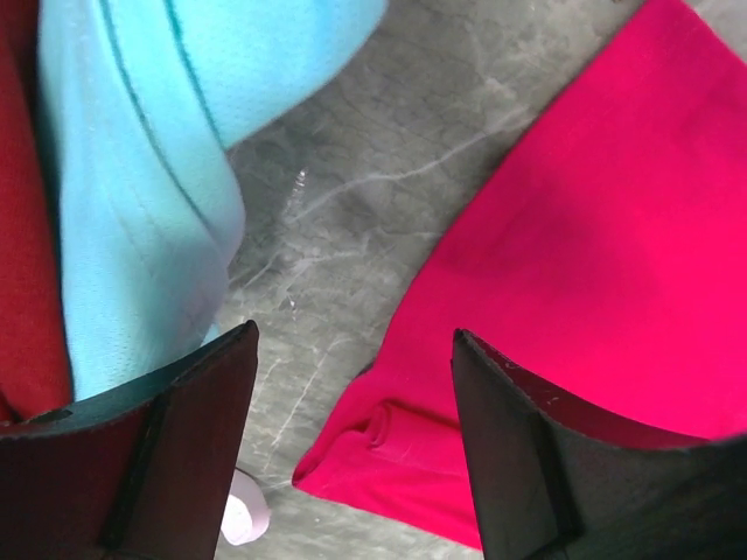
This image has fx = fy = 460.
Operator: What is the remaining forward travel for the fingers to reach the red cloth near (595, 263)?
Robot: 2.4 inches
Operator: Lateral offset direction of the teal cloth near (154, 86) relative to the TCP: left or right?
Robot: Left
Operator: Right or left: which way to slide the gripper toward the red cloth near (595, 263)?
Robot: Right
